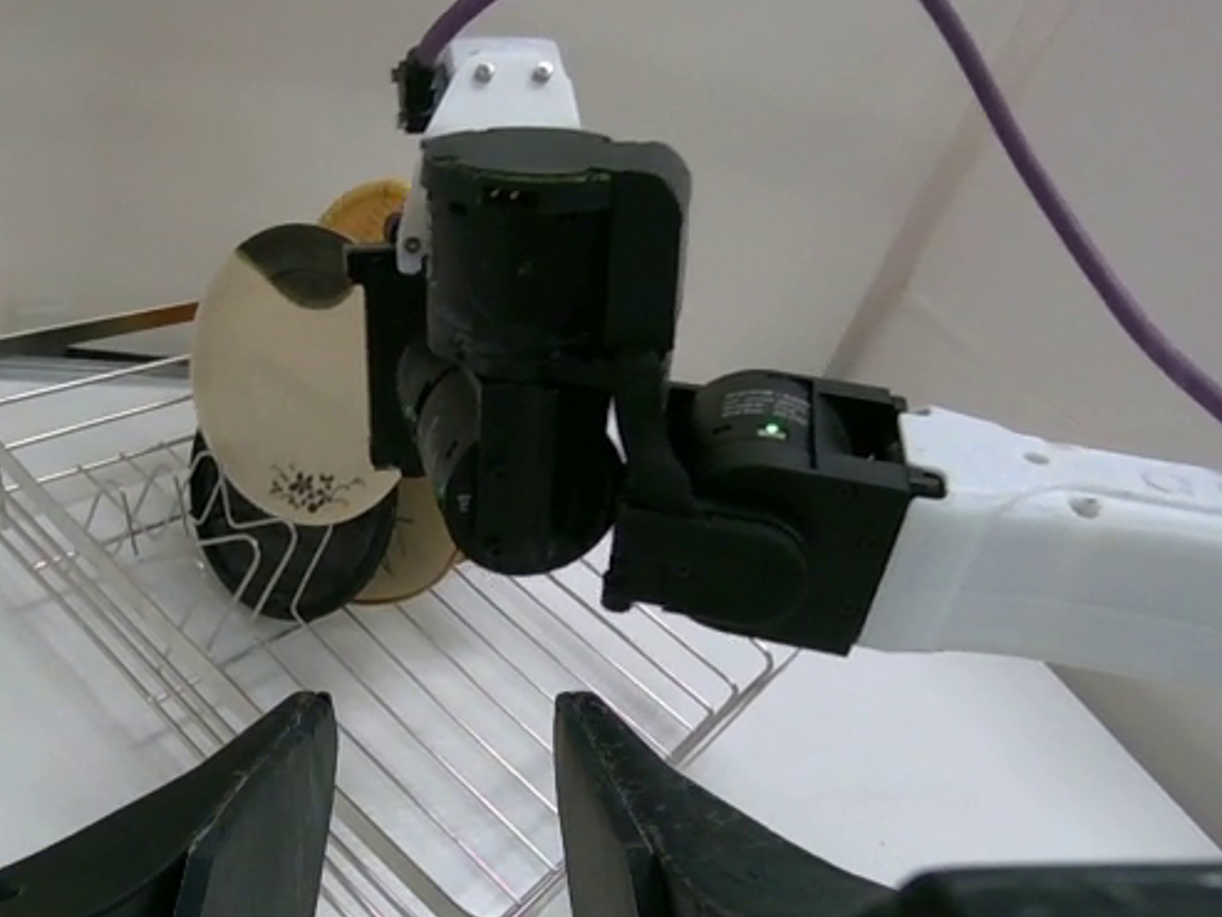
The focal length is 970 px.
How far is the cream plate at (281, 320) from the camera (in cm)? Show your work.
Real size ≈ 14.7 cm
Edge pixels: (257, 235), (313, 524)
Apparent size = √((313 − 257)² + (524 − 235)²) = 294 px
Depth = focal length × real size ÷ apparent size = 970 × 14.7 ÷ 294 = 48.5 cm
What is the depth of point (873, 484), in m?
0.26
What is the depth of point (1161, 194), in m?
0.78
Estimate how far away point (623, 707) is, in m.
0.62
